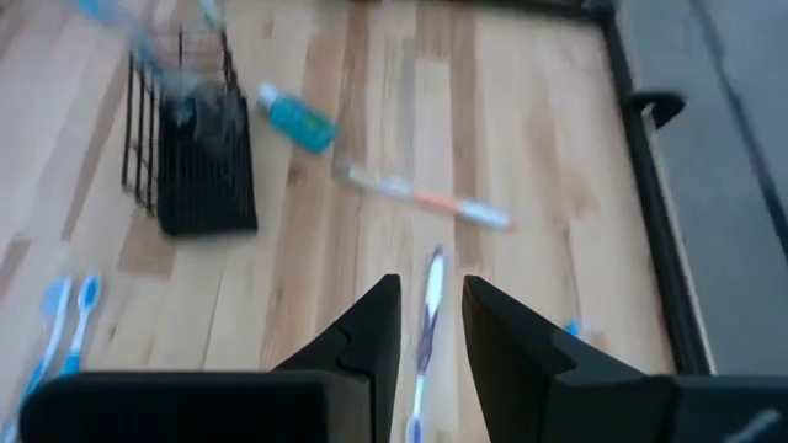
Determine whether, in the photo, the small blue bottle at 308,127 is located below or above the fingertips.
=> Above
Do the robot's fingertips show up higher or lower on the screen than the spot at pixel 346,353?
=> Higher
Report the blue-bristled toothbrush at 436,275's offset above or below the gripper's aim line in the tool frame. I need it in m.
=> 0.13 m down
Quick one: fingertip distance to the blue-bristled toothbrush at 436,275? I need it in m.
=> 0.29 m
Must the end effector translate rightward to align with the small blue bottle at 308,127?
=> Nope
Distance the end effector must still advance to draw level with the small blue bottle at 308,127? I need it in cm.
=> 32 cm
